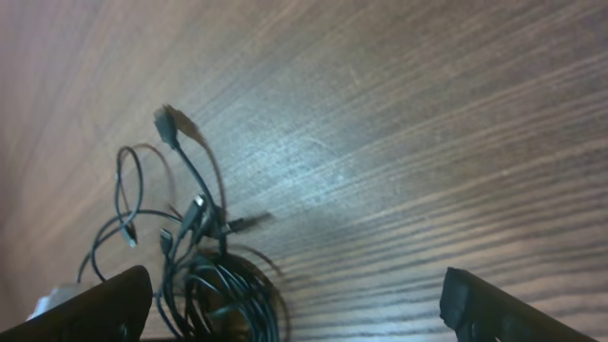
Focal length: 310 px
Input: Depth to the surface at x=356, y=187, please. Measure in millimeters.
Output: 168 millimeters
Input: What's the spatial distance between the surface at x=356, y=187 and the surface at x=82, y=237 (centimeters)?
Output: 40 centimeters
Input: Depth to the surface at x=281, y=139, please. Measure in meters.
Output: 0.19 meters
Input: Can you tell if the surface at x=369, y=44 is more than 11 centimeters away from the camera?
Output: yes
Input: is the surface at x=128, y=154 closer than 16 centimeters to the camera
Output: no
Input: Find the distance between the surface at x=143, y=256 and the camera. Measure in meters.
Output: 0.31 meters
